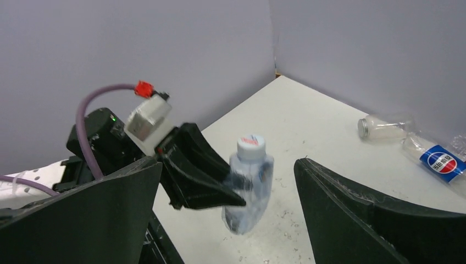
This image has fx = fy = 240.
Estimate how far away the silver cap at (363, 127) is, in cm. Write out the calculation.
True size ≈ 5.7 cm
Opposite edges: (363, 119), (363, 138)
Size in pixels = 138 - 119 = 19 px
Distance = focal length × true size / size in pixels = 240 × 5.7 / 19 = 72.0 cm
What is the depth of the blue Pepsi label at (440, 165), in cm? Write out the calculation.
True size ≈ 5.9 cm
Opposite edges: (435, 173), (450, 152)
Size in pixels = √((450 - 435)² + (173 - 152)²) = 26 px
Distance = focal length × true size / size in pixels = 240 × 5.9 / 26 = 54.5 cm
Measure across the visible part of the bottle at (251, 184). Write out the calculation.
True size ≈ 6.2 cm
Opposite edges: (224, 182), (270, 187)
Size in pixels = √((270 - 224)² + (187 - 182)²) = 46 px
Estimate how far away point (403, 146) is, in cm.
66.0
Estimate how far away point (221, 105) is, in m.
0.935
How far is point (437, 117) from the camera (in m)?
0.615
